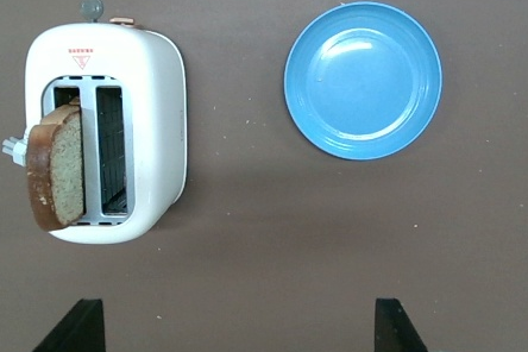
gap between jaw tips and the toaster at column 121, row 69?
Around 0.331 m, I'd say.
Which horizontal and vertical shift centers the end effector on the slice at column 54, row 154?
Go 0.174 m to the left and 0.026 m up.
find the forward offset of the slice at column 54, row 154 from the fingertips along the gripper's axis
Approximately 0.229 m.
